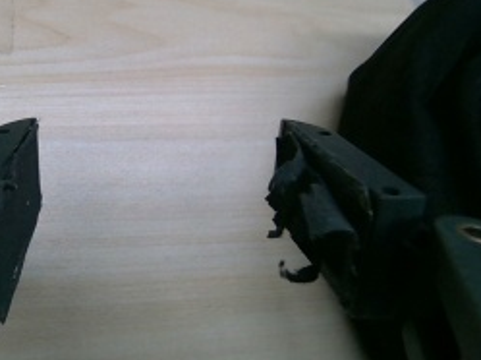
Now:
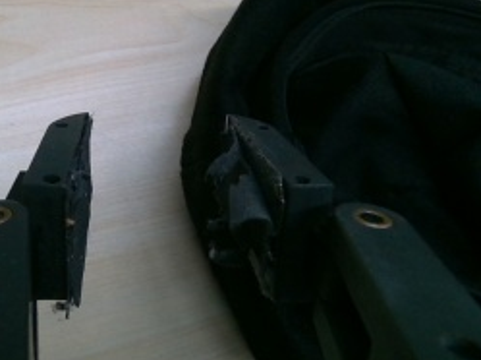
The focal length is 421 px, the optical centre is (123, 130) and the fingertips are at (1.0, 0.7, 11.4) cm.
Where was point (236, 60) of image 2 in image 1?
[425, 76]
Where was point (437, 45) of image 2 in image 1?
out of view
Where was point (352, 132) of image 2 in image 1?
out of view
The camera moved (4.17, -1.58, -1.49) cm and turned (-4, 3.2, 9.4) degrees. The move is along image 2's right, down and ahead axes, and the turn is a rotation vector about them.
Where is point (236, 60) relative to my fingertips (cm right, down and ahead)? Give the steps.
In image 1: (425, 76)
Lens distortion: small
Corrected for the turn = (425, 76) rotated by (4, -3.2, -9.4) degrees = (380, 3)
Parallax in x = 380 - 236 = 144 px
Pixels from centre = 380 - 123 = 257 px
Depth = (focal length * move right - pixels from centre * move ahead) / parallax = (421 * 4.17 - 257 * (-1.49)) / 144 = (1755.57 - (-382.93)) / 144 = 2138.5 / 144 = 14.9 cm
Right of the camera = (x - centre x) * depth / focal length = (236 - 123) * 14.9 / 421 = 4.0 cm
Down from the camera = (y - centre y) * depth / focal length = (60 - 130) * 14.9 / 421 = -2.5 cm
From the fingertips = (right, down, depth) - fingertips = (4.0, -2.5, 14.9) - (1.0, 0.7, 11.4) = (3.0, -3.2, 3.5) cm
Between the fingers? no
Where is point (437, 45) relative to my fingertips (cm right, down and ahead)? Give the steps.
In image 1: out of view, so can't triangulate
Depth by eye: about 19.6 cm
Right of the camera: about 14.8 cm
Down from the camera: about -4.0 cm
From the fingertips = (right, down, depth) - fingertips = (14.8, -4.0, 19.6) - (1.0, 0.7, 11.4) = (13.8, -4.7, 8.2) cm
Between the fingers? no
